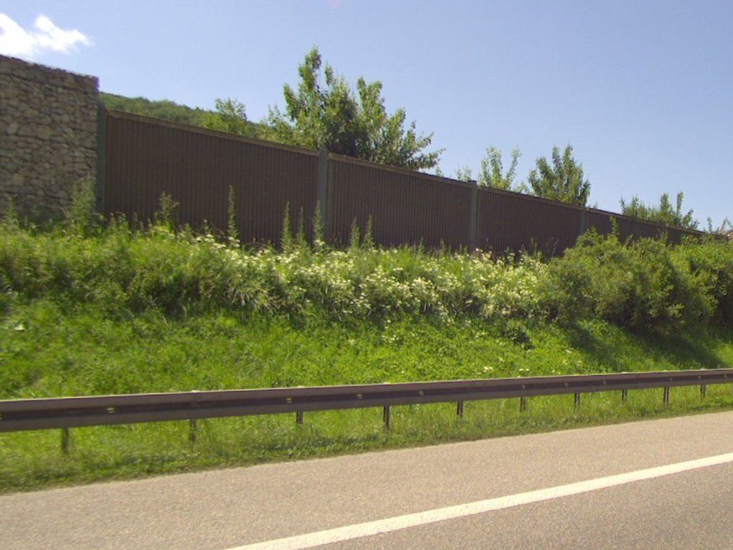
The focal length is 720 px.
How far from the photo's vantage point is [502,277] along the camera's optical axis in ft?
60.3

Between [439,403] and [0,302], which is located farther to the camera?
[0,302]

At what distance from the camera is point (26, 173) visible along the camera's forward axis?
47.0 feet

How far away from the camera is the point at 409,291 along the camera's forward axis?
1565cm

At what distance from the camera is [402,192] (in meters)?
19.3

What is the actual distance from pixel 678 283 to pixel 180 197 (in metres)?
13.1

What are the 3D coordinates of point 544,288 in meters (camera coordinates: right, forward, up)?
(4.52, 17.85, -0.32)

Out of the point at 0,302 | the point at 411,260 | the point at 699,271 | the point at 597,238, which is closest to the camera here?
the point at 0,302

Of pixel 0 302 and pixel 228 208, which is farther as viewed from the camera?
pixel 228 208

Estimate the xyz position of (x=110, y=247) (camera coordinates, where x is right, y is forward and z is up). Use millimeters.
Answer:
(-4233, 13001, 420)

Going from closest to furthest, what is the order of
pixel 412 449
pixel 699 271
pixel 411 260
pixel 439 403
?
1. pixel 412 449
2. pixel 439 403
3. pixel 411 260
4. pixel 699 271

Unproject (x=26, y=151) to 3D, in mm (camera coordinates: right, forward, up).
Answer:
(-6042, 14341, 2113)

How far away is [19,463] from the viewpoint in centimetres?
730

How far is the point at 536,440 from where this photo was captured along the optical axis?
30.9ft

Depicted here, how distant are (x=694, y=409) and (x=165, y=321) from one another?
963cm

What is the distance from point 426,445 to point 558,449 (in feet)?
5.54

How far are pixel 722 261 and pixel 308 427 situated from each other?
18070 mm

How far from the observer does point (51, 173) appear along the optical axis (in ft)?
47.7

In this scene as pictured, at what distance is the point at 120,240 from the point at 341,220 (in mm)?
6267

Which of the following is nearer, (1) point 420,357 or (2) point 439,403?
(2) point 439,403

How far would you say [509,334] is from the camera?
53.5ft

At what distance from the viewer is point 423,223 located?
19.8 m

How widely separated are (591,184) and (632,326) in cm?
958
